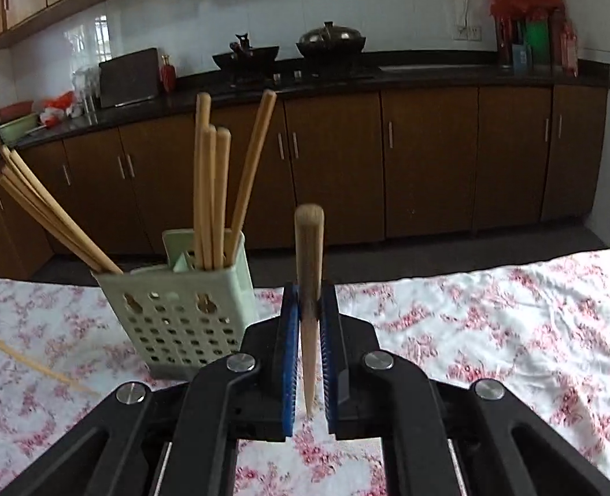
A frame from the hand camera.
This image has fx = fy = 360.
As the crow flies, the holder at x=189, y=318 to the spot at pixel x=431, y=2 is 1.950 m.
The holder at x=189, y=318 sits 0.289 m from the camera.
From the lens, the spot at pixel x=520, y=333 is about 0.331 m away.
